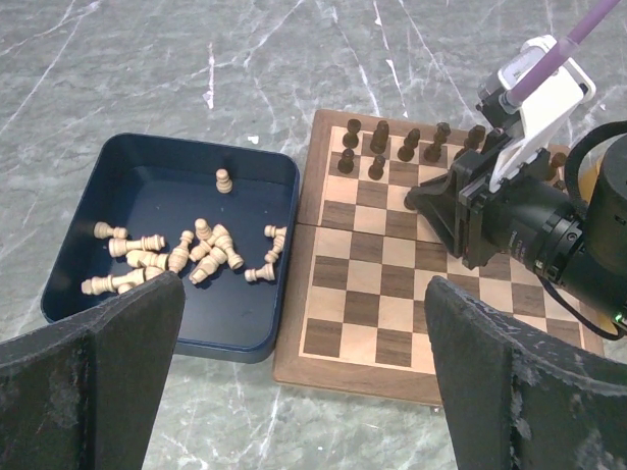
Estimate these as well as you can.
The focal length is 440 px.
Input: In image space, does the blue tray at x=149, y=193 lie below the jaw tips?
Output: No.
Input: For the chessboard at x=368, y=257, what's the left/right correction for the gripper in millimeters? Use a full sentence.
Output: Relative to the jaws, the side-to-side position of the chessboard at x=368, y=257 is 49 millimetres right.
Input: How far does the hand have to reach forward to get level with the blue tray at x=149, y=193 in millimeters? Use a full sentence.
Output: Looking down the gripper's axis, the fingertips are behind the blue tray at x=149, y=193 by 230 millimetres.
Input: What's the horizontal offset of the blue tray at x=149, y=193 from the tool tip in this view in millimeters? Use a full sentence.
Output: To be in line with the blue tray at x=149, y=193, the fingertips should slide 172 millimetres left.
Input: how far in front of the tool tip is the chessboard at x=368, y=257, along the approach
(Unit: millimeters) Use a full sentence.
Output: To be level with the chessboard at x=368, y=257, the gripper must still advance 158 millimetres.
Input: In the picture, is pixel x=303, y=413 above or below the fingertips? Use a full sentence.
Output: Pixel x=303, y=413 appears below the fingertips in the picture.
